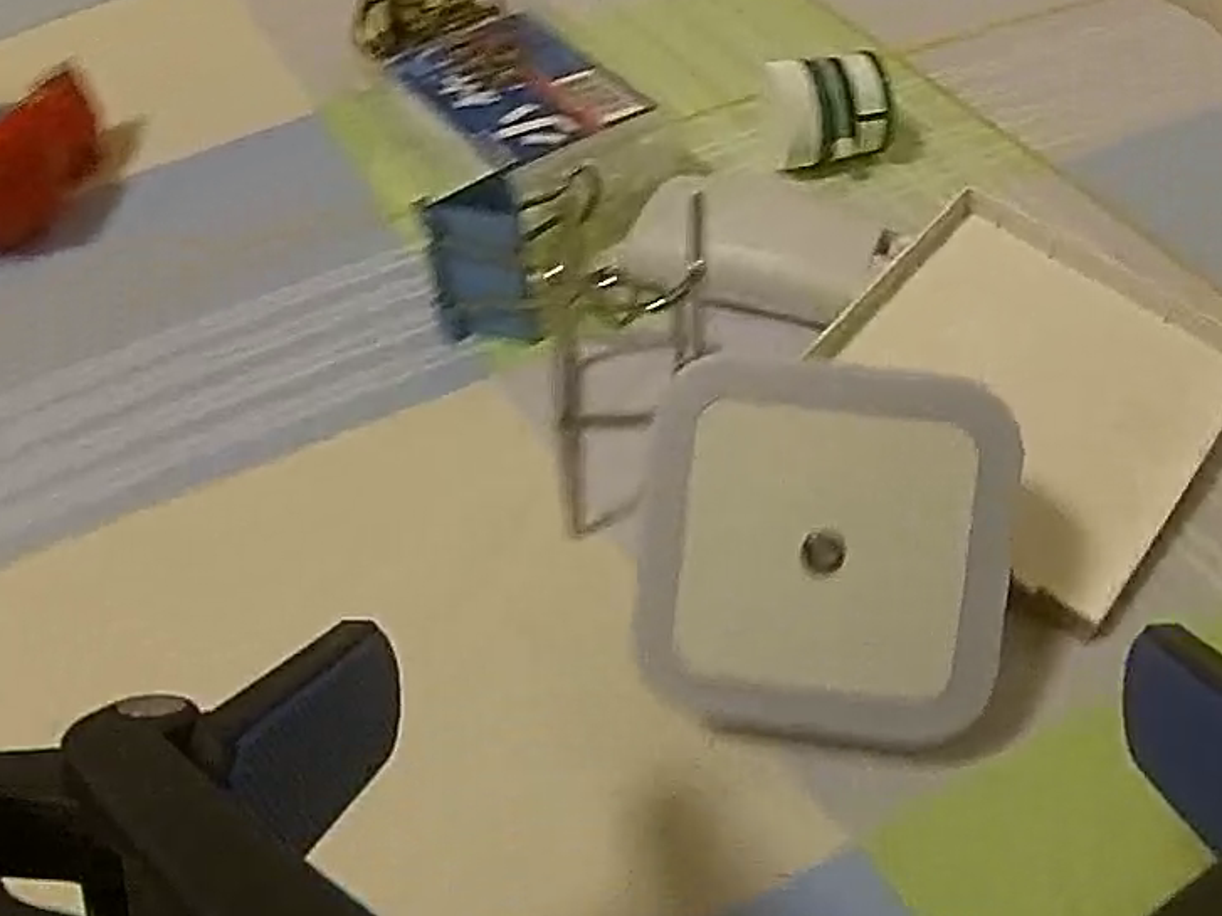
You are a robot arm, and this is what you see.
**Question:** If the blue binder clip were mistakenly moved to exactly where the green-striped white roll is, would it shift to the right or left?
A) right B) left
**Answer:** A)

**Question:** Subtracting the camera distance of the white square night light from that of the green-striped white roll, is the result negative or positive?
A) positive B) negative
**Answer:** A)

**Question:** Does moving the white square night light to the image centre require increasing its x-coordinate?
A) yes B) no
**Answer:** B)

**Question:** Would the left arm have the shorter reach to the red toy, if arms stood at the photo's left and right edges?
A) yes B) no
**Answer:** A)

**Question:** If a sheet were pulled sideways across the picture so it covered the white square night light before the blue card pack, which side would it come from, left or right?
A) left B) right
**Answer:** B)

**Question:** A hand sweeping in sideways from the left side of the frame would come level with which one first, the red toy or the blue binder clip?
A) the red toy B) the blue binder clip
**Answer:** A)

